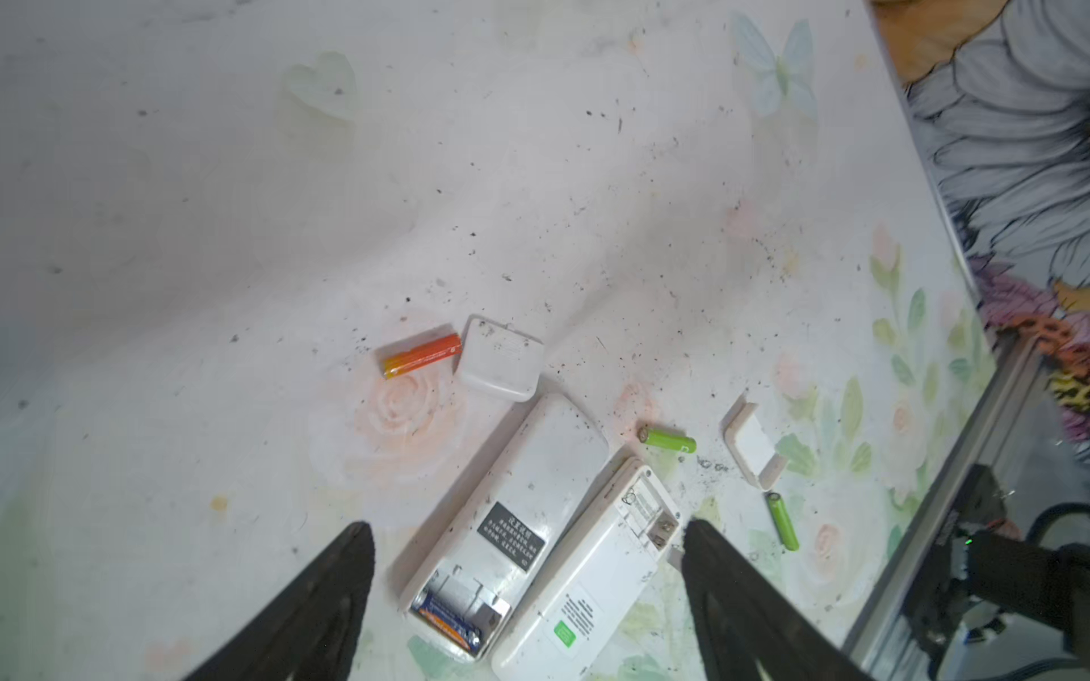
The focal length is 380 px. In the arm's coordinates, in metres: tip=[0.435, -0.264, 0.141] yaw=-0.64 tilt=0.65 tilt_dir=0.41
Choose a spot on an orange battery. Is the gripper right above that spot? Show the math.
Orange battery: at (440, 348)
Where the gripper would land: (445, 446)
Error right in the picture ≈ -0.005 m
Error up in the picture ≈ 0.050 m
Picture right, in the arm's axes = (cos(yaw), sin(yaw)) = (cos(-0.64), sin(-0.64)) = (0.802, -0.597)
Picture up, in the arm's axes = (-sin(yaw), cos(yaw)) = (0.597, 0.802)
Move = error right · picture right + error up · picture up = -0.005 · (0.802, -0.597) + 0.050 · (0.597, 0.802) = (0.026, 0.043) m
New position = tip + move = (0.435, -0.264) + (0.026, 0.043) = (0.461, -0.221) m
Distance to move = √(0.026² + 0.043²) = 0.050 m
Lined up (within 0.02 m)? 0.050 ≥ 0.02, so no
